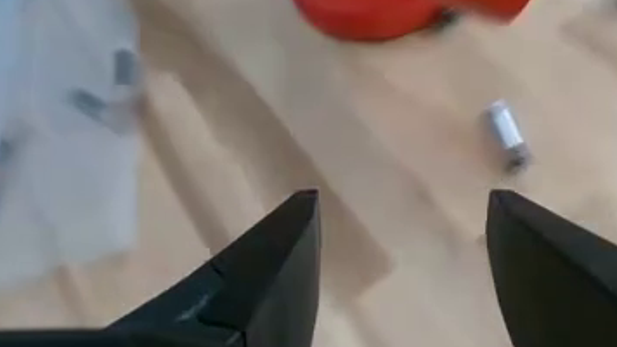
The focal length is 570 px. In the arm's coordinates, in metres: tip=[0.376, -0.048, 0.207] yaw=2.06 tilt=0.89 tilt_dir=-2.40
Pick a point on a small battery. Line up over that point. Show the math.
Small battery: pixel (505, 130)
Spot straight below the gripper: (504, 345)
Gap right in the picture ≈ 0.014 m
Gap up in the picture ≈ 0.120 m
Picture right, in the arm's axes = (cos(yaw), sin(yaw)) = (cos(2.06), sin(2.06)) = (-0.470, 0.883)
Picture up, in the arm's axes = (-sin(yaw), cos(yaw)) = (-0.883, -0.470)
Move = gap right × picture right + gap up × picture up = 0.014 × (-0.470, 0.883) + 0.120 × (-0.883, -0.470) = (-0.113, -0.044) m
New position = tip + move = (0.376, -0.048) + (-0.113, -0.044) = (0.263, -0.092) m
Distance to move = √((-0.113)² + (-0.044)²) = 0.121 m
Lined up already (within 0.02 m)? 0.121 ≥ 0.02, so no
